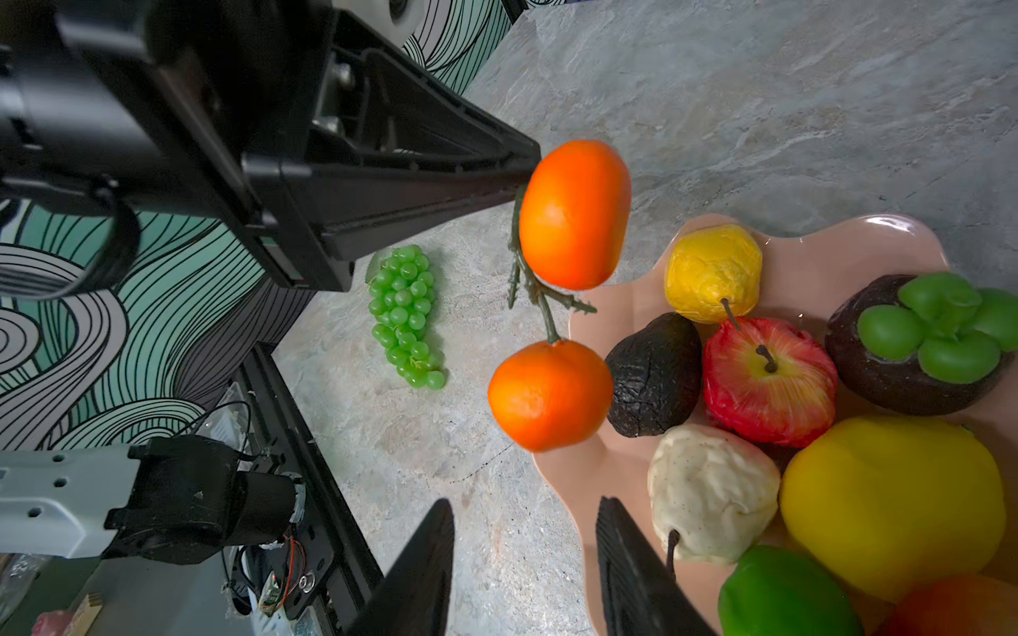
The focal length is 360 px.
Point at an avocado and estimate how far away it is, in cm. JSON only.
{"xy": [654, 373], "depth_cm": 20.6}
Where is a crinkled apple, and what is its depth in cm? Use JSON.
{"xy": [769, 379], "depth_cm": 18.3}
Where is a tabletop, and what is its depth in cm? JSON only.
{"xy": [771, 82], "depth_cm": 34.0}
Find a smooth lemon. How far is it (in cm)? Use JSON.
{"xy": [891, 501], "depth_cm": 14.4}
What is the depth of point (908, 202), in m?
0.249
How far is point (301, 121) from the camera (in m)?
0.097
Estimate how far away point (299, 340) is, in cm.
54.2
